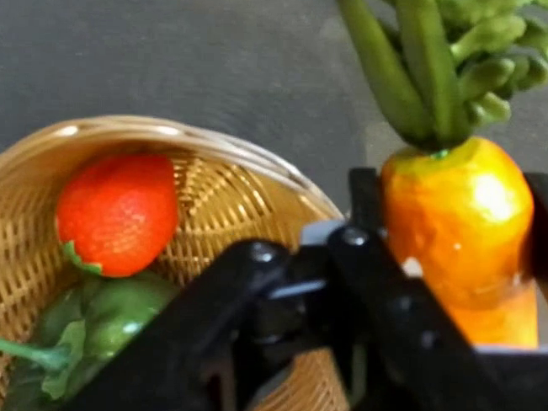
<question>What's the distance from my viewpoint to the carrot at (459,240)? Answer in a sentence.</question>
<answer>In this image, the depth of the carrot at (459,240) is roughly 14.1 cm.</answer>
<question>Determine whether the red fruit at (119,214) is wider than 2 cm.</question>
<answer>yes</answer>
